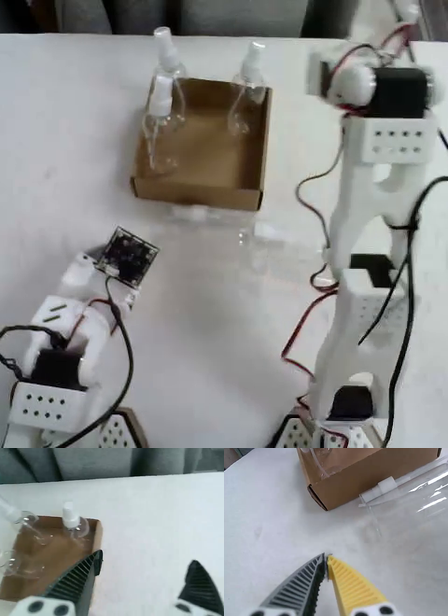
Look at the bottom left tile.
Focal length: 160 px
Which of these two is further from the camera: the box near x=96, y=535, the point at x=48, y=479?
It would be the point at x=48, y=479.
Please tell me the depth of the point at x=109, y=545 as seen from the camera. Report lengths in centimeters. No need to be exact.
The depth is 34 cm.
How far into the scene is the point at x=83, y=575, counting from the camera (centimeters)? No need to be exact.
Approximately 10 cm.
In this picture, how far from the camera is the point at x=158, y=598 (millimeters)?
About 300 mm from the camera.
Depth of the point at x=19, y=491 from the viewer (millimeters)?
The point at x=19, y=491 sits about 424 mm away.
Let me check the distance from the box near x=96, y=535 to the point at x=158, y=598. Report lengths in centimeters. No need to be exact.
Looks like 17 cm.
